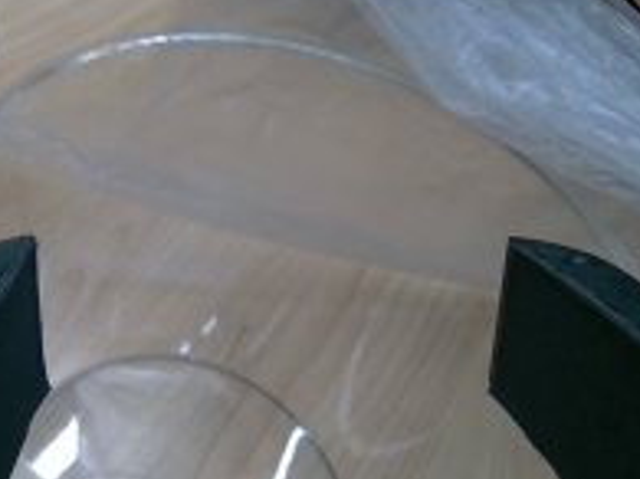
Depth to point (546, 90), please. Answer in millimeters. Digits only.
163
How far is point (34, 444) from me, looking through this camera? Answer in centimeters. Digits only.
25.6
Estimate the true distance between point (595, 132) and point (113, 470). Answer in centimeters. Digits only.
20.2
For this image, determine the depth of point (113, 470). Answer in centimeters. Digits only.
26.2
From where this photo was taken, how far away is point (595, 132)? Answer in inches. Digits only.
6.5
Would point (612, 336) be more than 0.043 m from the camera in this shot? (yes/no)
yes
